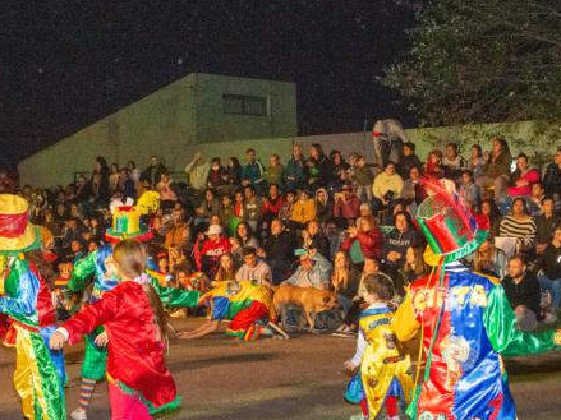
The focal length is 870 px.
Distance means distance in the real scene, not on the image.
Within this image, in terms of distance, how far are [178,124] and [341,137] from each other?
21.2ft

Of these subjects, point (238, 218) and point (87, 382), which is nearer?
point (87, 382)

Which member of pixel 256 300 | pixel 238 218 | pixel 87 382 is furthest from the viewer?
pixel 238 218

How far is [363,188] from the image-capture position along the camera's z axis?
623 inches

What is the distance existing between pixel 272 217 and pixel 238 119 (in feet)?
35.4

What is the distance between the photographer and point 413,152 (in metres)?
15.9

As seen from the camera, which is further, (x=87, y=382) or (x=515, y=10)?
(x=515, y=10)

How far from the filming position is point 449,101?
15260 millimetres

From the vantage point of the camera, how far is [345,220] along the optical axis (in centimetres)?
1522

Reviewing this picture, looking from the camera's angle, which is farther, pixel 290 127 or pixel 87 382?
pixel 290 127

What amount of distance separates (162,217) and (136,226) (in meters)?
9.50

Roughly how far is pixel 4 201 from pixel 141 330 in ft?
5.45

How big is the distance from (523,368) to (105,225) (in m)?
10.4

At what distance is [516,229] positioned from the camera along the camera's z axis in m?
13.0

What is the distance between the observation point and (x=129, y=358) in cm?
511

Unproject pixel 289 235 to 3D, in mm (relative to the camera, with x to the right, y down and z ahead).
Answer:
(143, 427, 14555)

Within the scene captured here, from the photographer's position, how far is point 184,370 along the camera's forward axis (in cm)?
949

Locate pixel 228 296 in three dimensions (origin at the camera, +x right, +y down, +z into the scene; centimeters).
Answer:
(-70, 116, 1156)

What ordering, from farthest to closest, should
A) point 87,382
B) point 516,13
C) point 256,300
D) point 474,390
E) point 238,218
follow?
point 238,218, point 516,13, point 256,300, point 87,382, point 474,390

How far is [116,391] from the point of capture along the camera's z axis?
513 centimetres

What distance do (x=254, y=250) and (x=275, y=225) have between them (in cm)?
135

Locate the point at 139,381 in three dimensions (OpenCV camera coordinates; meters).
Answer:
(-0.84, 1.02, 5.12)

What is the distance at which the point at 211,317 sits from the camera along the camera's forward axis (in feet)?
39.6
